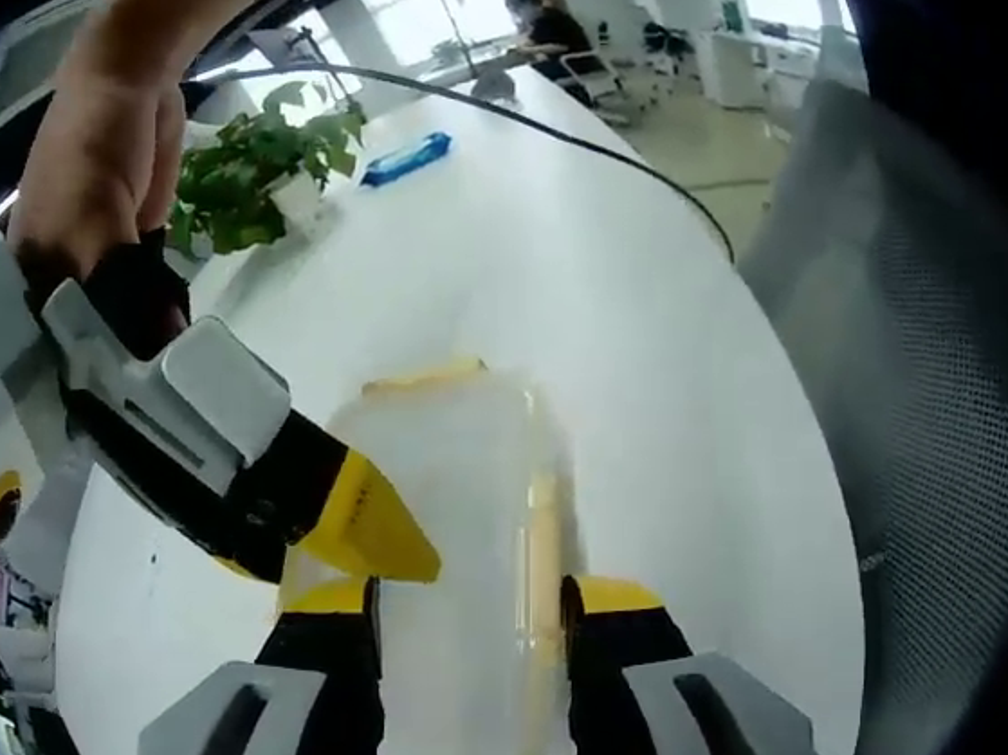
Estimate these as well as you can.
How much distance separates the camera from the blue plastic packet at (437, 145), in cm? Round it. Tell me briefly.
Roughly 58 cm.
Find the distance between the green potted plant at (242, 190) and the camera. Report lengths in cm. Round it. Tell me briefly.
About 45 cm from the camera.
